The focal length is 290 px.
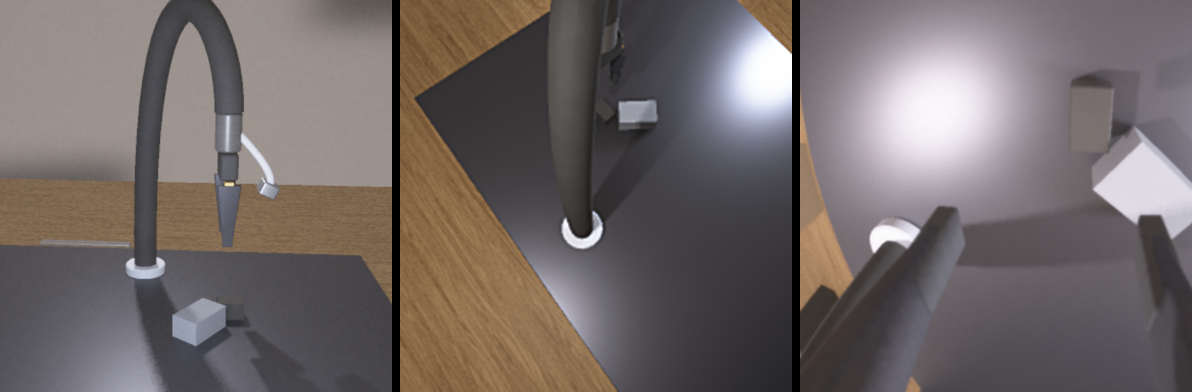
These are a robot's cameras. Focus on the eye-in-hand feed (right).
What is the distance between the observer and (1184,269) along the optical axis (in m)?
0.278

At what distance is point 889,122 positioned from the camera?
0.932 ft

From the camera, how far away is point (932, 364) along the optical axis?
1.880 ft

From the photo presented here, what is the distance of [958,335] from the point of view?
0.463 metres

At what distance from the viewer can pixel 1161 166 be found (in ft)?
0.618

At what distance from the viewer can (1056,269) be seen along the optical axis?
1.055 ft

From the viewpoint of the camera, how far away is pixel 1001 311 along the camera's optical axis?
39.0 centimetres

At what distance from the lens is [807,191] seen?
61.94 inches

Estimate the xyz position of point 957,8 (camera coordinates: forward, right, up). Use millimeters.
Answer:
(209, -41, 154)

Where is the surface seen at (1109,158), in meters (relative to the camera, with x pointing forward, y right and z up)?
(0.223, 0.092, 0.030)

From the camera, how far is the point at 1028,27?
20.3 centimetres
